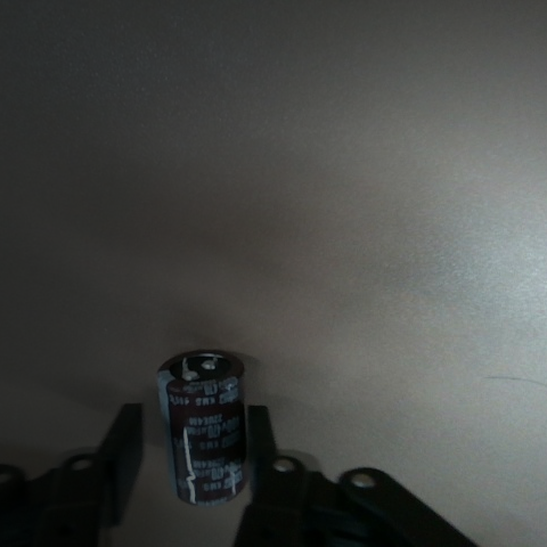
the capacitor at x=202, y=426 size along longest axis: 5 cm
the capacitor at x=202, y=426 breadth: 3 cm
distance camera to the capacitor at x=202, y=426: 14 cm
